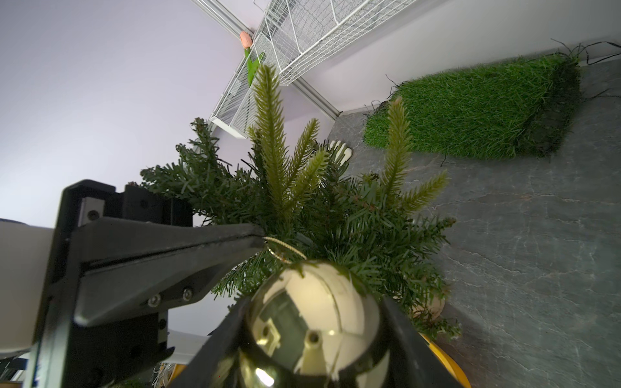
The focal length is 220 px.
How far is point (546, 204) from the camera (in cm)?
28.3
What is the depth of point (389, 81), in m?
0.56
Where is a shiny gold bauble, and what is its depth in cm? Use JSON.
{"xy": [315, 341], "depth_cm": 6.5}
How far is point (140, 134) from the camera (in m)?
0.65
